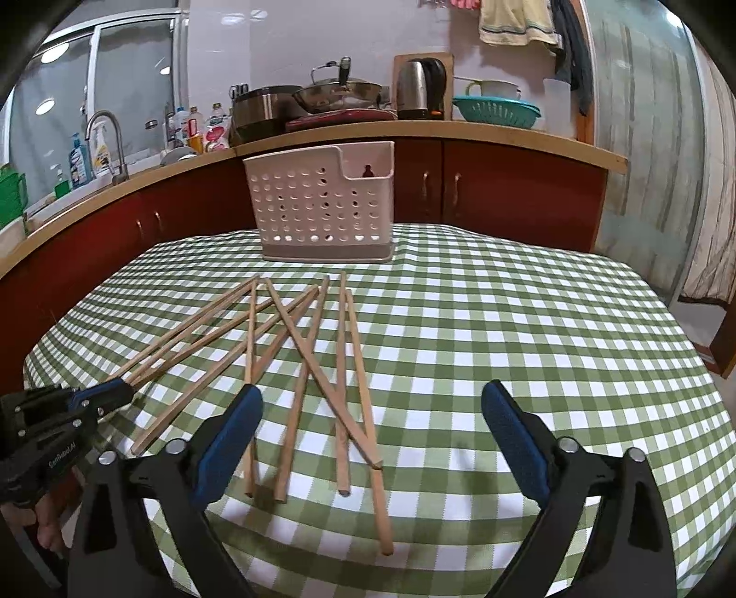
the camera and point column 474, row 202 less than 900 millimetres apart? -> Yes
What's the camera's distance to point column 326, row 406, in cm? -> 17.8 centimetres
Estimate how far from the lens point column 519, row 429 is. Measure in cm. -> 8.0 centimetres
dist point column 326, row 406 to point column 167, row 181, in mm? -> 866 millimetres
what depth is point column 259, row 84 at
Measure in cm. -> 117.3 centimetres
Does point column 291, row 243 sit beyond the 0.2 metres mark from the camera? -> Yes
